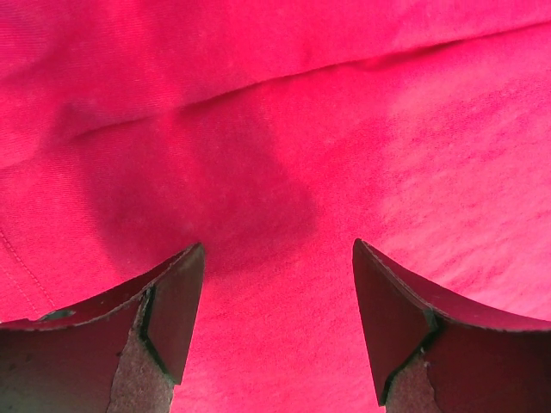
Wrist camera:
### How much farther away does pixel (x=399, y=191) sit than pixel (x=150, y=233)?
A: 0.02m
B: 0.01m
A

### Please identify which of pixel (x=137, y=243) and pixel (x=194, y=389) is nearest the camera.
A: pixel (x=137, y=243)
B: pixel (x=194, y=389)
A

### Guess how far pixel (x=368, y=177) is from the lens.
A: 0.08m
B: 0.16m
B

### Report the depth value at pixel (x=317, y=101).
A: 0.22m
B: 0.14m
B

